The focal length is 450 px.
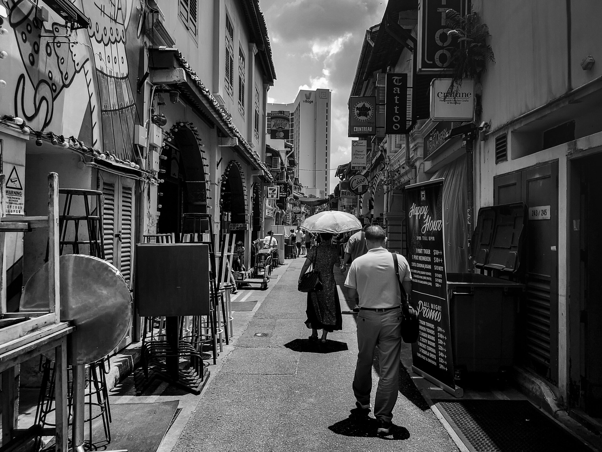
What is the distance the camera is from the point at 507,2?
21.4 feet

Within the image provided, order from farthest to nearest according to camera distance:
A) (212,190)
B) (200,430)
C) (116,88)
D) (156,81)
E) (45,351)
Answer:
(212,190) → (156,81) → (116,88) → (200,430) → (45,351)

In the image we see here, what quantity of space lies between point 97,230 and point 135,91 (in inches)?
123

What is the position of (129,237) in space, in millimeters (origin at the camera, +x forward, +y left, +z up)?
(7426, 2864, -192)

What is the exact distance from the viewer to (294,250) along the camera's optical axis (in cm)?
3312

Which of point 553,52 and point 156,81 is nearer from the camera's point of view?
point 553,52

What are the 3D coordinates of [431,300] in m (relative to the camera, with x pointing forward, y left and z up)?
(5.54, -1.62, -0.93)

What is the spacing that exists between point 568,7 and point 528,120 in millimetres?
1371

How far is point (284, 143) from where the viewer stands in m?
55.7

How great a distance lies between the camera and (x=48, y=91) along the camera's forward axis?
502cm

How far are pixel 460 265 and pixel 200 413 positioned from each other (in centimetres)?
667

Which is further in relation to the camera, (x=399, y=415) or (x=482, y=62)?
(x=482, y=62)

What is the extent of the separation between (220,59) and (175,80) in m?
6.54

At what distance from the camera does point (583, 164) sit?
189 inches

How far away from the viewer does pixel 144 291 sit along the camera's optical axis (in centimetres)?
534

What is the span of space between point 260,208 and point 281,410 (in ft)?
69.1

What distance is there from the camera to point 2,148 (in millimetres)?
4188

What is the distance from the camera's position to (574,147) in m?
4.70

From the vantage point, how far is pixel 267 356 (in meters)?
6.88

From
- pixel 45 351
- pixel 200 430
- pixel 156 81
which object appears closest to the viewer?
pixel 45 351

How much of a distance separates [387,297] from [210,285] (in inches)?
124

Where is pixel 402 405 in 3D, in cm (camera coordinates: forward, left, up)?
(502, -115, -202)

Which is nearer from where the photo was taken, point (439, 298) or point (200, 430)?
point (200, 430)
